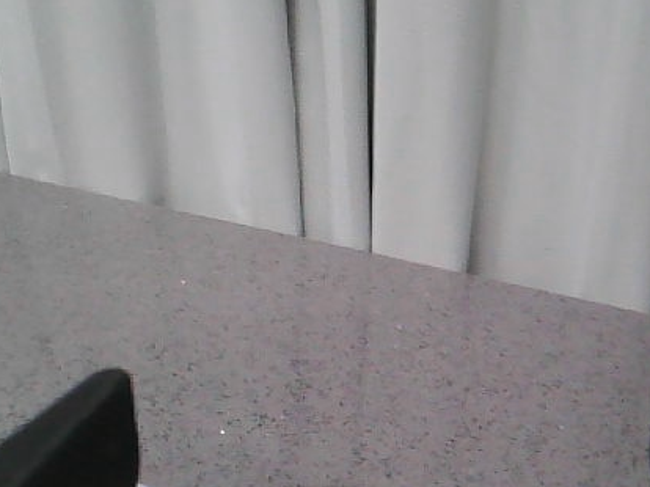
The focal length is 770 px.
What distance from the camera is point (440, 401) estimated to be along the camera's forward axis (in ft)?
1.764

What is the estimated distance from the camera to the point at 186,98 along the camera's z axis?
0.776 meters

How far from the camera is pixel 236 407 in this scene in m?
0.538

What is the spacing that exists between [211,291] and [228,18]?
0.245 metres

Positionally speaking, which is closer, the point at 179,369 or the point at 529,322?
the point at 179,369

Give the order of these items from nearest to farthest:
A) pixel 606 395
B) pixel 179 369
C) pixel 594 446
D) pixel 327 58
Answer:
pixel 594 446 → pixel 606 395 → pixel 179 369 → pixel 327 58

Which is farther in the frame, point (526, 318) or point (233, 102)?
point (233, 102)

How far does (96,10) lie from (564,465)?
58.7 cm

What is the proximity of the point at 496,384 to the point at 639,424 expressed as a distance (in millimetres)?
100

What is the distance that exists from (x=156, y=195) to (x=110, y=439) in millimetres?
752

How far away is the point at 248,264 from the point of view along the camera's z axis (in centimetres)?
71.2

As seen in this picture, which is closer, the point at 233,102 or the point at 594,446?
the point at 594,446

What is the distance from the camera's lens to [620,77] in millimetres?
564

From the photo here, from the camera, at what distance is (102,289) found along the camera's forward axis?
0.678m

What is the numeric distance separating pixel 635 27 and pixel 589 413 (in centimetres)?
28.2

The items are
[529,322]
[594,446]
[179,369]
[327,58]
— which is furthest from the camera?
[327,58]

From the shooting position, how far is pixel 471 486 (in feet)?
1.537

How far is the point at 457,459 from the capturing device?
19.20 inches

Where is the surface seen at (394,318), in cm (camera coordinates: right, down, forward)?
(5.8, 6.1, 63.3)

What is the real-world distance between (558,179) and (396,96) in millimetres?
155

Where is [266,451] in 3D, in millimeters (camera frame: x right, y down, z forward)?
(-36, 131, 500)

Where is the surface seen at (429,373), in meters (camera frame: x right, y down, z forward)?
(0.077, 0.095, 0.567)

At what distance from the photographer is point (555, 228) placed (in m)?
0.650
